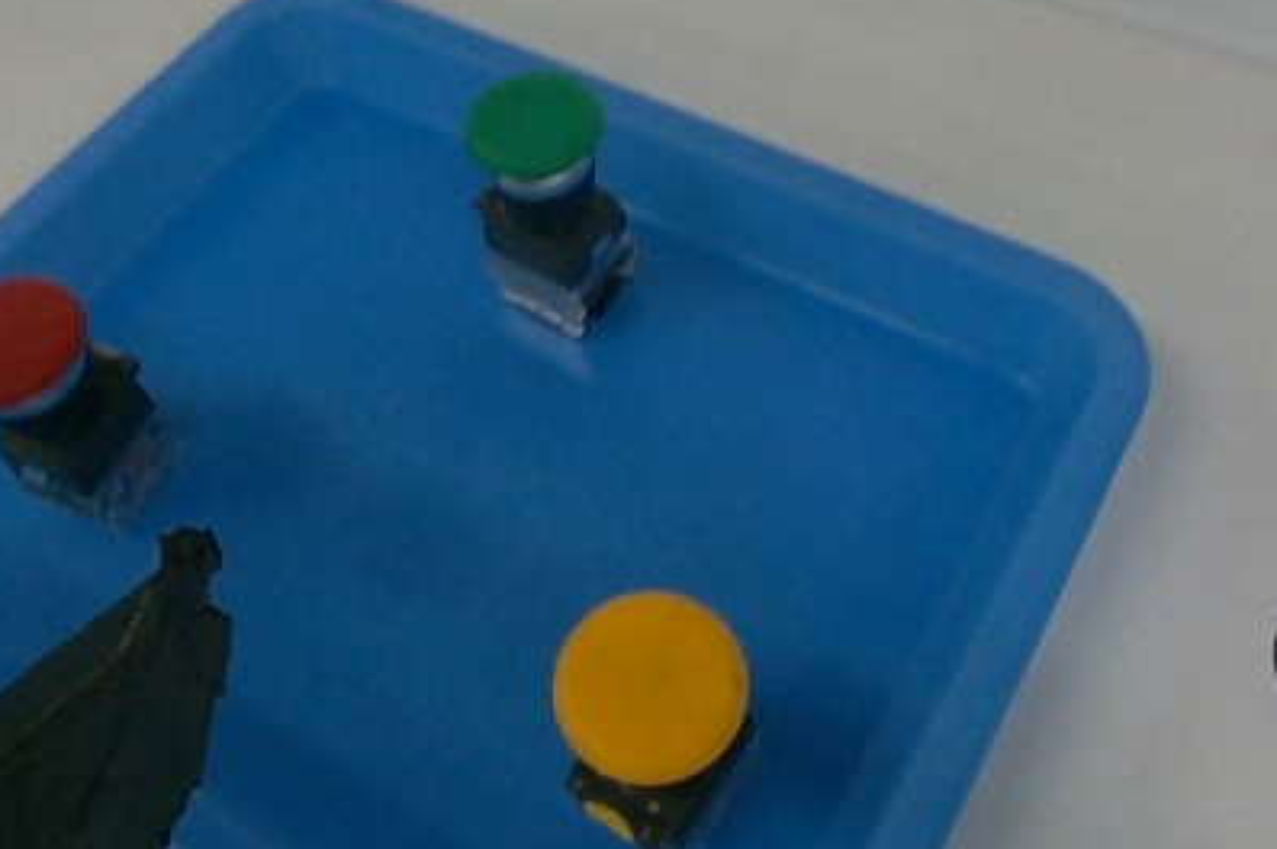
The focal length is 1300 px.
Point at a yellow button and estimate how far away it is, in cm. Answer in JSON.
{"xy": [654, 693], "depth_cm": 24.9}
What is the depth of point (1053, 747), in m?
0.310
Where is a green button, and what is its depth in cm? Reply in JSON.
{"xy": [542, 123], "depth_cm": 34.2}
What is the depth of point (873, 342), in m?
0.382
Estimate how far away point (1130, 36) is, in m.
0.456
